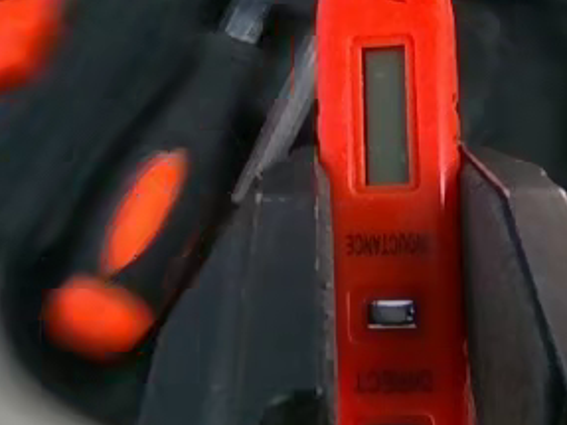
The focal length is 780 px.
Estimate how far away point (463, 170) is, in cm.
9.4
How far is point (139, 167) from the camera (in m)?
0.17
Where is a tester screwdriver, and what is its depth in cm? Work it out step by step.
Position in the image: (386, 89)
Edge pixels: (318, 88), (456, 82)
Apparent size = sqrt((456 - 318)^2 + (88 - 82)^2) = 138 px
Real size ≈ 1.7 cm
Distance from the camera = focal length * real size / apparent size = 780 * 1.7 / 138 = 9.6 cm
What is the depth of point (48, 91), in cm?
17.8
